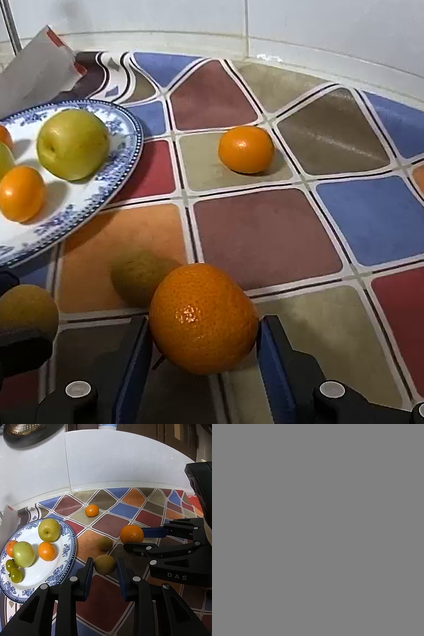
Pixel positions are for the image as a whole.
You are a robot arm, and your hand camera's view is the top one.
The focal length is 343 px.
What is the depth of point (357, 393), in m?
0.07
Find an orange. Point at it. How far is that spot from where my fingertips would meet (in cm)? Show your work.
Where the fingertips would meet: pixel (206, 326), depth ~ 12.9 cm
Orange: pixel (203, 318), depth ~ 10.3 cm
Ahead = object depth - fingertip depth = 10.3 - 12.9 = -2.6 cm
Right of the fingertips ~ -0.1 cm
Down from the fingertips ~ -1.0 cm
Distance = sqrt(ahead**2 + right**2 + down**2) = sqrt((-2.6)**2 + (-0.1)**2 + (-1.0)**2) = 2.8 cm
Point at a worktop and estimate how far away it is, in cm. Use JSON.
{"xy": [422, 295], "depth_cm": 14.6}
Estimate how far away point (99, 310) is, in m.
0.16
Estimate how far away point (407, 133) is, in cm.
19.6
